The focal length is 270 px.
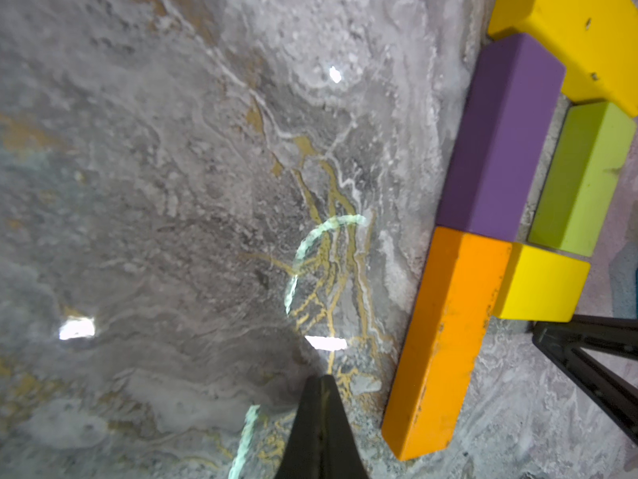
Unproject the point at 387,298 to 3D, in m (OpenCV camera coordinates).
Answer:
(0.026, 0.021, 0.103)

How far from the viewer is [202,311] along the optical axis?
0.250 feet

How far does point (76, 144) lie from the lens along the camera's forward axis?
0.190 ft

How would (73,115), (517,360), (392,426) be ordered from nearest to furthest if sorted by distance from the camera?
(73,115)
(392,426)
(517,360)

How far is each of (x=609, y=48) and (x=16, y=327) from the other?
7.96 inches

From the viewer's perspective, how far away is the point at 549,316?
4.96 inches

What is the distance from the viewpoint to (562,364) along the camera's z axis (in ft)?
0.45

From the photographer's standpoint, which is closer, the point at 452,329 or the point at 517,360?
the point at 452,329

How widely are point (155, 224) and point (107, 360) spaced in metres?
0.04

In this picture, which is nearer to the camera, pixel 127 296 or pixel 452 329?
pixel 127 296

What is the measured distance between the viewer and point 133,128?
0.06 meters

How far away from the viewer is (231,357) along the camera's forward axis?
0.08m

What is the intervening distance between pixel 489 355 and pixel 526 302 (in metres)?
0.04

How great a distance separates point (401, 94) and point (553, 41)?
5.5 cm

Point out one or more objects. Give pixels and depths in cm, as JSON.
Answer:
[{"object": "purple block", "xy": [496, 141], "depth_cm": 8.7}, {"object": "orange block", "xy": [446, 339], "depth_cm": 10.0}]

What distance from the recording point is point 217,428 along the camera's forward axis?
87 millimetres

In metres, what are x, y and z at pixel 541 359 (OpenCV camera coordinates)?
(0.137, 0.068, 0.164)

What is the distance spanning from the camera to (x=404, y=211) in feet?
0.32
